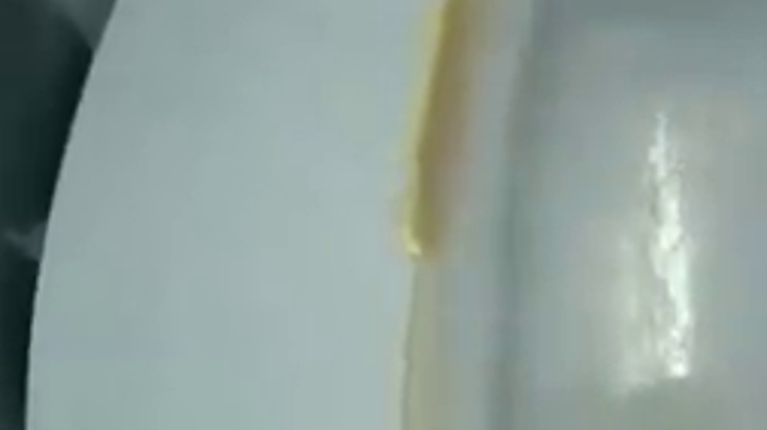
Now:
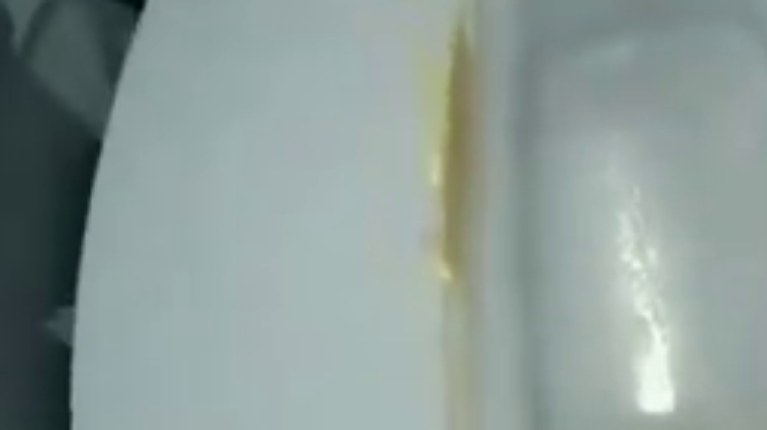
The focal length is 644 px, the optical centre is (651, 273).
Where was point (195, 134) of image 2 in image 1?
[179, 62]
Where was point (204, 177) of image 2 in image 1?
[181, 108]
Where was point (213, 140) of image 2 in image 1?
[196, 70]
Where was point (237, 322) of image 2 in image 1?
[195, 269]
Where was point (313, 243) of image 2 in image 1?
[285, 193]
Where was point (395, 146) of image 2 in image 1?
[386, 98]
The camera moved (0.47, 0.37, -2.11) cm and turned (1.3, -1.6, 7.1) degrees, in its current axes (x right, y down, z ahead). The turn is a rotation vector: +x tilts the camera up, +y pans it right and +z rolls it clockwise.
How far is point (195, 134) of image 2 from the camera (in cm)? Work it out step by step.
In image 1: (179, 62)
Lens distortion: too large to triangulate
Estimated depth ≈ 24.7 cm
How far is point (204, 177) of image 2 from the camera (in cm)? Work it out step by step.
In image 1: (181, 108)
Lens distortion: too large to triangulate
Estimated depth ≈ 24.0 cm
